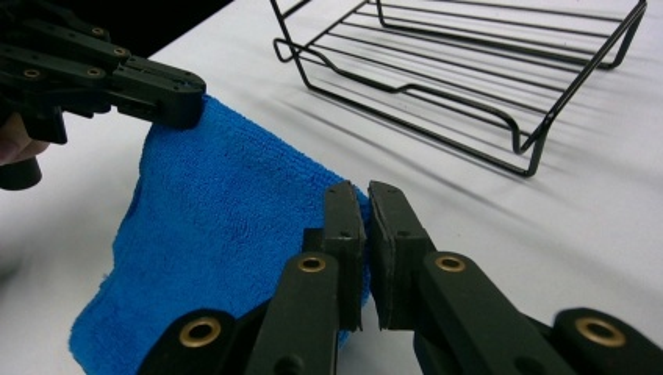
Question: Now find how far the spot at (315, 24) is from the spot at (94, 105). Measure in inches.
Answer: approx. 11.1 inches

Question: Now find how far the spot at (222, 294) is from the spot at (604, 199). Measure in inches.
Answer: approx. 7.8 inches

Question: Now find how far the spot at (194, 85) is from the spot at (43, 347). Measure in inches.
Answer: approx. 7.6 inches

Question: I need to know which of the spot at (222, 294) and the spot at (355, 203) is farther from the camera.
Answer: the spot at (222, 294)

